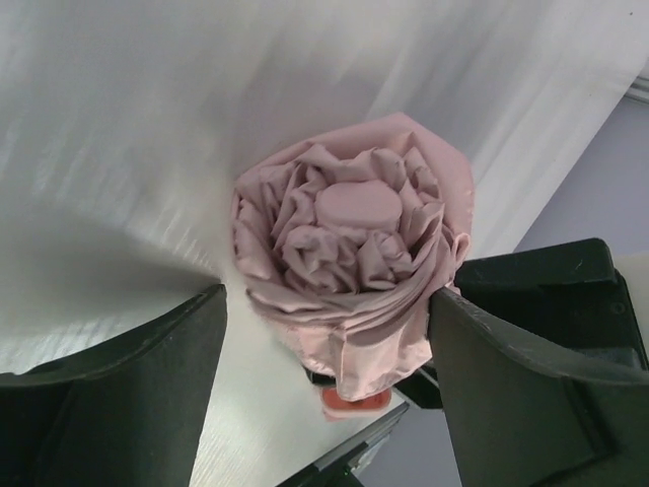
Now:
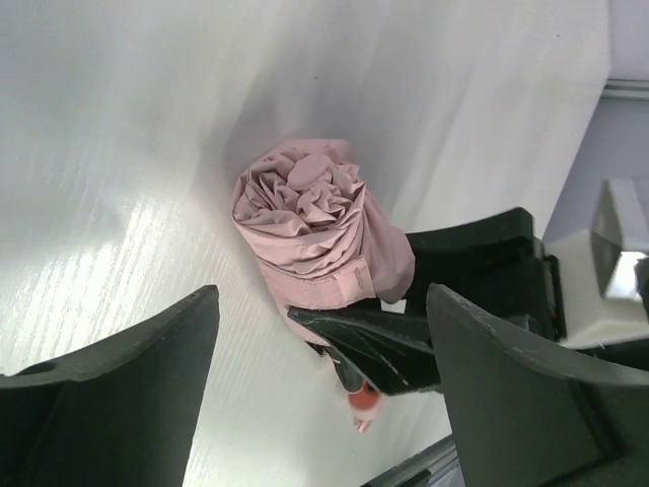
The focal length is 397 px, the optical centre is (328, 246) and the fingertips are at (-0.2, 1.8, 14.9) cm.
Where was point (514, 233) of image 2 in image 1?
[599, 277]
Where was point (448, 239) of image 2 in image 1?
[512, 276]
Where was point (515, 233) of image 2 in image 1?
[601, 277]
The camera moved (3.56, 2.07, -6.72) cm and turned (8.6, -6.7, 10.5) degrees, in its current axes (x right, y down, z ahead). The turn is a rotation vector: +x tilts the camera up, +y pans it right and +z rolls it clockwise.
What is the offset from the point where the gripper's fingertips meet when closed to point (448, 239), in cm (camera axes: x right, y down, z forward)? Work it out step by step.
Match in image 1: (512, 276)
Lens distortion: small
With the camera's turn undone = (512, 276) rotated by (-8.6, 6.7, -10.5) degrees = (584, 299)
Disparity in x = 584 − 448 = 136 px
Pixels from centre = 584 − 328 = 256 px
Depth = (focal length × move right − pixels from centre × move ahead) / disparity = (397 × 3.56 − 256 × (-6.72)) / 136 = (1413.32 − (-1720.32)) / 136 = 3133.64 / 136 = 23.0 cm
Right of the camera = (x − centre x) × depth / focal length = (448 − 328) × 23.0 / 397 = 7.0 cm
Down from the camera = (y − centre y) × depth / focal length = (239 − 246) × 23.0 / 397 = -0.4 cm
From the fingertips = (right, down, depth) − fingertips = (7.0, -0.4, 23.0) − (-0.2, 1.8, 14.9) = (7.2, -2.2, 8.1) cm
Between the fingers? no
